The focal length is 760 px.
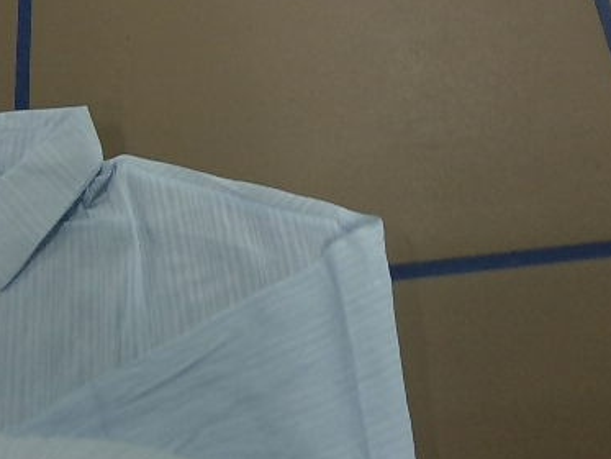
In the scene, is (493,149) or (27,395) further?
(493,149)

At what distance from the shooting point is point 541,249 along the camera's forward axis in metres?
0.459

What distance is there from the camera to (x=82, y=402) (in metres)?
0.428

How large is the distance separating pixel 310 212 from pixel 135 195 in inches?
4.39

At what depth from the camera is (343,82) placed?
0.499m

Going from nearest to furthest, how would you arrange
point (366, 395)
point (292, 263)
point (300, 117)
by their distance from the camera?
point (366, 395)
point (292, 263)
point (300, 117)

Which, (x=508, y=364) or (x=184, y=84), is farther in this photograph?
(x=184, y=84)

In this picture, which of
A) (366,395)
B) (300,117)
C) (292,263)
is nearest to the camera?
(366,395)

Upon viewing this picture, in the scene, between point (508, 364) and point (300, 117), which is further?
point (300, 117)

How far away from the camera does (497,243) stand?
462mm

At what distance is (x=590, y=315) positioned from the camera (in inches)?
17.54

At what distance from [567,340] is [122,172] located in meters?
0.284

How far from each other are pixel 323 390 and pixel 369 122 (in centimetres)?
17.2

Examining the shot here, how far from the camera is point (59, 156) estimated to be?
0.481 m

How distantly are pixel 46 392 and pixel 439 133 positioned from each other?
285 millimetres

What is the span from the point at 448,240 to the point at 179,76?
20.7 centimetres

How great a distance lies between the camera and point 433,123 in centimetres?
48.8

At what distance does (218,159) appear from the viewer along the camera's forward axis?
483 mm

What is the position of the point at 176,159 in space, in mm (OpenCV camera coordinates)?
(-84, -45, 484)

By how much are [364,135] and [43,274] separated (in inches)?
8.62

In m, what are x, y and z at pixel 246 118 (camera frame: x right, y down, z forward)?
(-0.039, -0.073, 0.492)

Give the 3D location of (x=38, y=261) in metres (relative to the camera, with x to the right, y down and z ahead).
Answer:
(-0.165, 0.020, 0.461)

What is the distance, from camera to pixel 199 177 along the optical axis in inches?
18.85
